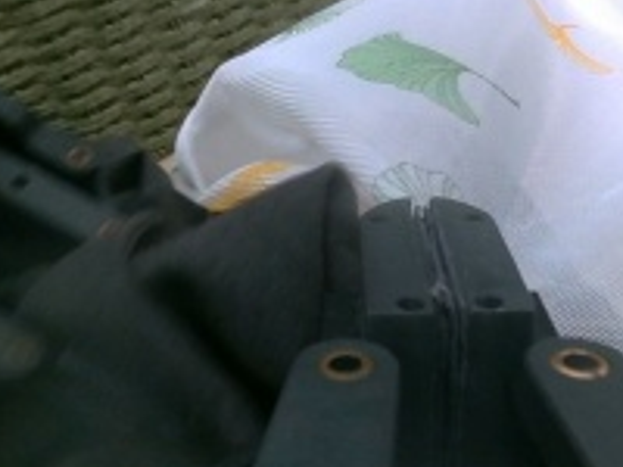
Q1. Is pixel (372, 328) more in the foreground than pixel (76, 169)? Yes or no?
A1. yes

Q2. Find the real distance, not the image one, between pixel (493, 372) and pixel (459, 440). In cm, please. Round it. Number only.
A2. 1

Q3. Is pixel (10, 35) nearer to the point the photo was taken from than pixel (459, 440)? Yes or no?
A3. no

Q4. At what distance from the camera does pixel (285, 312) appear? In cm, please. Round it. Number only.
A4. 10

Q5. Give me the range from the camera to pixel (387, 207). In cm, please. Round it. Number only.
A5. 11

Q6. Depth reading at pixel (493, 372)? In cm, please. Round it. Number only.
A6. 8

